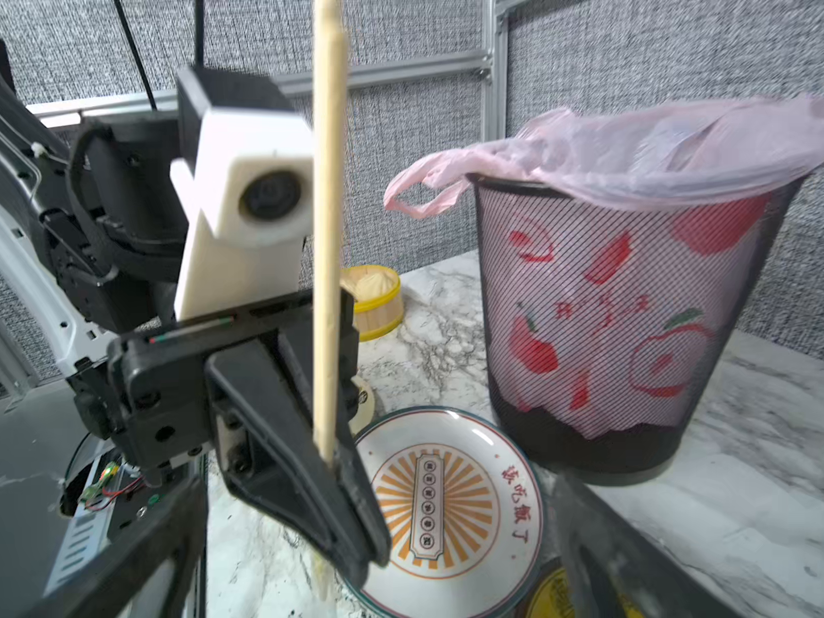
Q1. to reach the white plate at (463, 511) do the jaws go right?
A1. yep

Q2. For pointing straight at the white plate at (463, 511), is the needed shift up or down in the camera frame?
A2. down

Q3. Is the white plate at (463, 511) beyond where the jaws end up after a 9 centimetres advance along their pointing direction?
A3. yep

